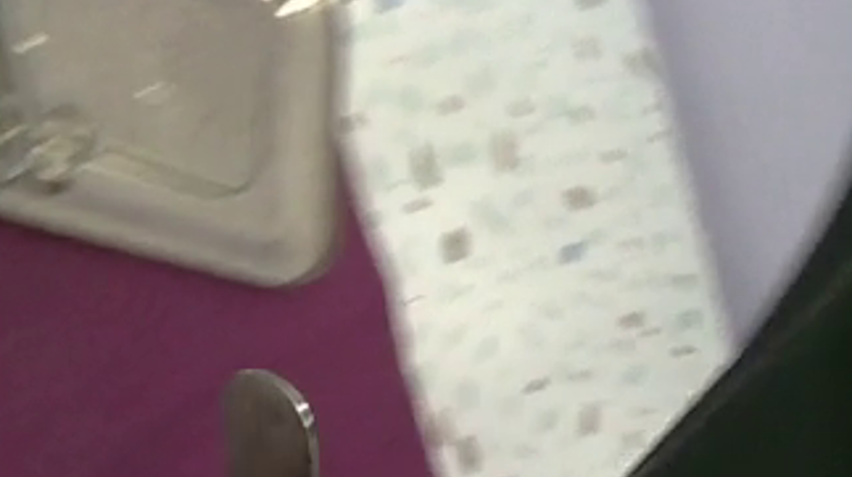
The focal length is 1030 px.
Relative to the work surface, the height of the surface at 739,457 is 27cm.
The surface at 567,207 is 0cm above the work surface.
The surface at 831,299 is 28cm above the work surface.
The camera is 35cm above the work surface.
